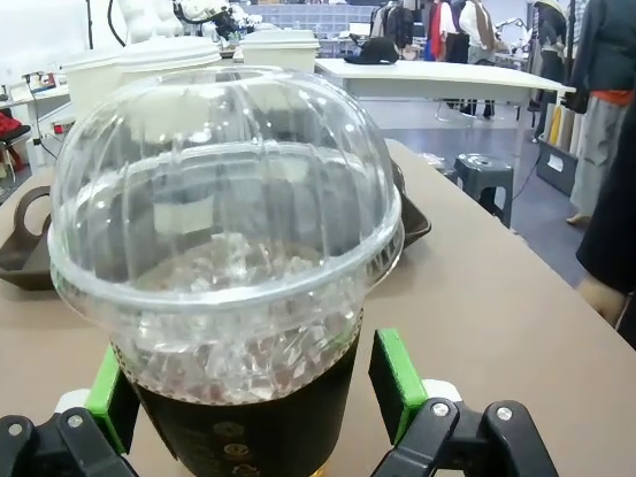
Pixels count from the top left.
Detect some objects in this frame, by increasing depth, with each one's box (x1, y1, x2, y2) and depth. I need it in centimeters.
brown tray: [392, 161, 431, 248], 35.4 cm
white table: [315, 60, 574, 159], 159.4 cm
black cap: [345, 37, 399, 64], 178.0 cm
gray step stool: [454, 154, 514, 228], 193.3 cm

